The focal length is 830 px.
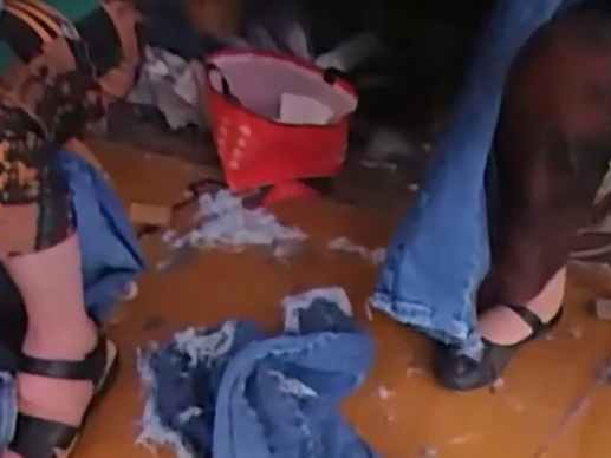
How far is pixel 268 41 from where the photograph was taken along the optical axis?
2.112m

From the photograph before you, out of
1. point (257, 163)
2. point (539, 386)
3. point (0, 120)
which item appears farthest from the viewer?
point (257, 163)

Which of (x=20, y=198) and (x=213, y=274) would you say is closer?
(x=20, y=198)

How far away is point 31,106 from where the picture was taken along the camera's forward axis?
2.689 ft

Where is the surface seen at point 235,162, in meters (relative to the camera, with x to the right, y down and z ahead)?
(-0.141, -0.135, 1.686)

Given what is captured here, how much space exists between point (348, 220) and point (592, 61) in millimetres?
740

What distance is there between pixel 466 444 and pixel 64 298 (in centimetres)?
51.1

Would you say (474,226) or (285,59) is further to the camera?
(285,59)

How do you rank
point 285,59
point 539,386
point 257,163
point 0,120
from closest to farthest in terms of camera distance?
1. point 0,120
2. point 539,386
3. point 257,163
4. point 285,59

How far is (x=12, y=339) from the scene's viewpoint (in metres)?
1.005

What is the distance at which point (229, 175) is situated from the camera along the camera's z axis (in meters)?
1.689

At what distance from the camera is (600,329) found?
1226 mm

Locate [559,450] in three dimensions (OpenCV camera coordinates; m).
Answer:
(0.309, 0.269, 1.007)

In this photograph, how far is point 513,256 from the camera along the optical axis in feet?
3.279

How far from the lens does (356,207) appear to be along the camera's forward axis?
163.1 cm

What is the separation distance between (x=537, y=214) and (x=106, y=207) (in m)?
0.585

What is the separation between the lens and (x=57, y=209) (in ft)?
2.828

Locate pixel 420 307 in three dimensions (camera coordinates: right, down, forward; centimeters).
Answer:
(13.3, 9.1, 96.2)

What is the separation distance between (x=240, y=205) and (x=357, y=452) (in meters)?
0.838

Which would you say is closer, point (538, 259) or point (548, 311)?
point (538, 259)

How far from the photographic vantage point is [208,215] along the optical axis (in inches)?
62.35

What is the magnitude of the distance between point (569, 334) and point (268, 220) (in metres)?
0.579

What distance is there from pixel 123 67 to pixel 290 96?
0.762 meters
